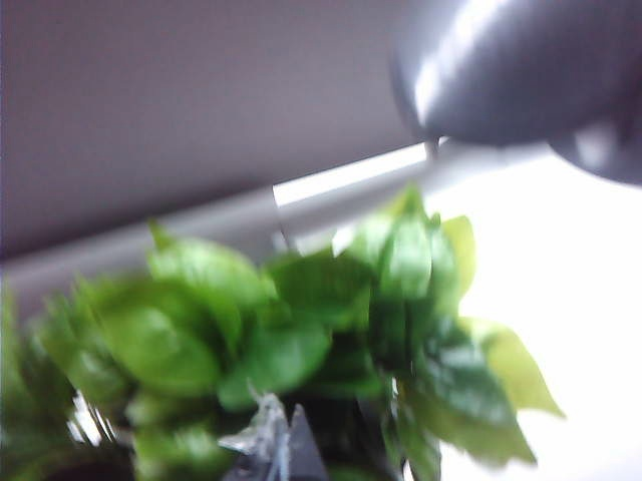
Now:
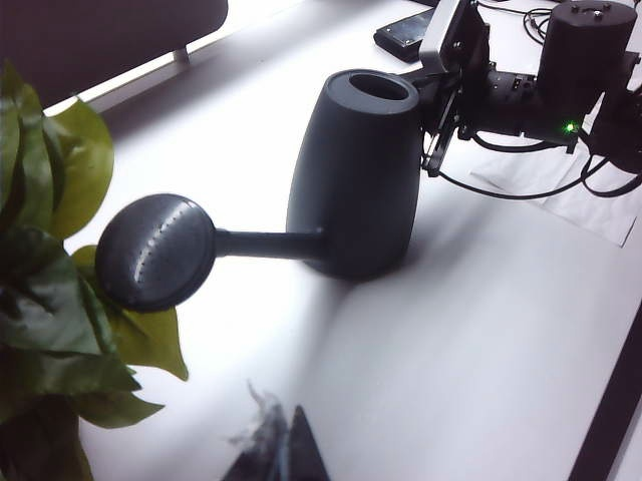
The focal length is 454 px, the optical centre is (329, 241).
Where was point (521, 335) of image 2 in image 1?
out of view
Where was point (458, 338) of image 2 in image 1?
out of view
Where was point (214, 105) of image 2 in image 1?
[455, 197]
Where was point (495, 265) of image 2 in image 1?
out of view
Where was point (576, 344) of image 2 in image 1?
out of view
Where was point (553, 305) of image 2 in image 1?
out of view
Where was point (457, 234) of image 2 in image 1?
out of view
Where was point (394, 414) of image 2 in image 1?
out of view
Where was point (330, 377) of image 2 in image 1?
out of view
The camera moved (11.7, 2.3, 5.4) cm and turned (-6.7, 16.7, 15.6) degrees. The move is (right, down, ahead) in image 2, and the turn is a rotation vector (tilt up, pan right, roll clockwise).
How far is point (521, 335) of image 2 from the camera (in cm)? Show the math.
Same point in image 1: out of view, so can't triangulate
Estimated depth ≈ 42.6 cm
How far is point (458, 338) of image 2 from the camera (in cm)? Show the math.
Same point in image 1: out of view, so can't triangulate
Estimated depth ≈ 42.2 cm
